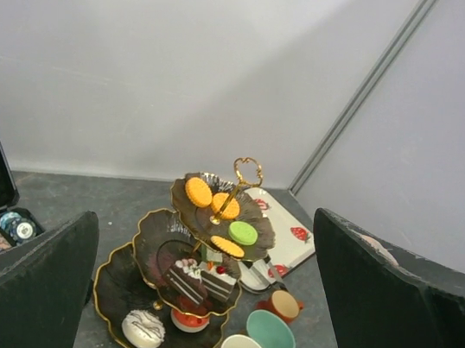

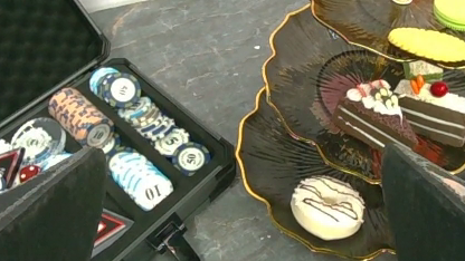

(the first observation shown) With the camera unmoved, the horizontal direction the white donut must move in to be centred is right.
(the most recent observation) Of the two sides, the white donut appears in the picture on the right.
